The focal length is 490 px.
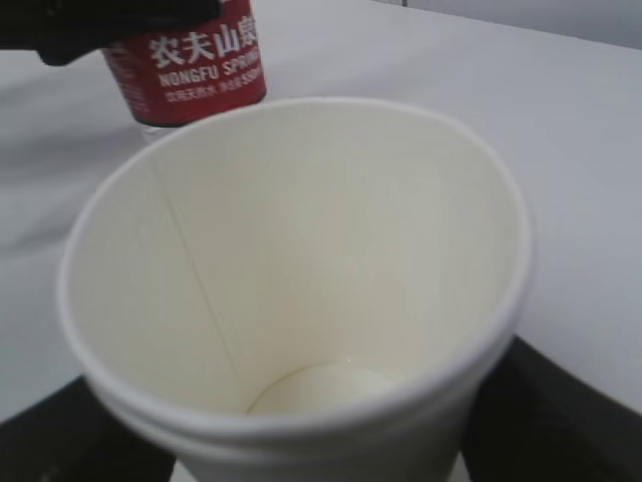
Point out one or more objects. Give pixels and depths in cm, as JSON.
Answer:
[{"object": "cup", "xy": [301, 250], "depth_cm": 12.9}]

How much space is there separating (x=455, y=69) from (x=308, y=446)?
334mm

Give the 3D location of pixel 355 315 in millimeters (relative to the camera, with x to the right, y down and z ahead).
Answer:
(9, 26, 139)

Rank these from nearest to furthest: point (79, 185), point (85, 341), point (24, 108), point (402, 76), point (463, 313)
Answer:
point (85, 341) → point (463, 313) → point (79, 185) → point (402, 76) → point (24, 108)

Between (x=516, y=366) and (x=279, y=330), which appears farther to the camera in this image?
(x=279, y=330)

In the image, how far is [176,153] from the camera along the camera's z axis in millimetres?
103

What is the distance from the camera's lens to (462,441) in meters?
0.099

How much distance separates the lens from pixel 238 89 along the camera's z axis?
226mm

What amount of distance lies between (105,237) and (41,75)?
46.5 cm

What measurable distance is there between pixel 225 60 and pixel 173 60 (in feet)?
0.072

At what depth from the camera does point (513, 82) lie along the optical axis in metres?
0.318

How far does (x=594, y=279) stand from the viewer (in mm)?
175

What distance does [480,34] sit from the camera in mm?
399

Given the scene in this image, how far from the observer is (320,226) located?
125mm

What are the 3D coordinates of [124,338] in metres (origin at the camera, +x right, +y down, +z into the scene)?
(-0.033, 0.019, 0.083)

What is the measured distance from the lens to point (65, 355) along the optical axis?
0.178 metres

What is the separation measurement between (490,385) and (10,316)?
0.630 feet

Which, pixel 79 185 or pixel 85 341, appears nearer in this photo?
pixel 85 341
